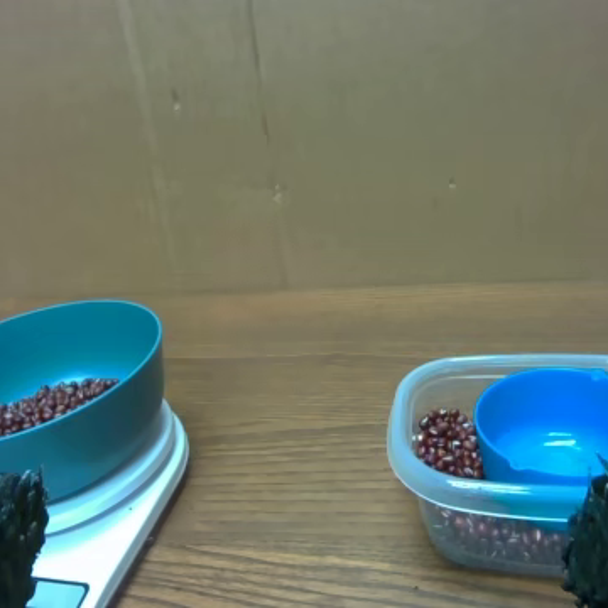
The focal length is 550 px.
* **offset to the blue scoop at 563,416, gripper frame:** 142 mm to the right, 122 mm down, 191 mm forward
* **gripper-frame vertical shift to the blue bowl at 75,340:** 130 mm down
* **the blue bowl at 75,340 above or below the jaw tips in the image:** above
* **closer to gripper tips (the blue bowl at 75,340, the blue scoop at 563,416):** the blue scoop
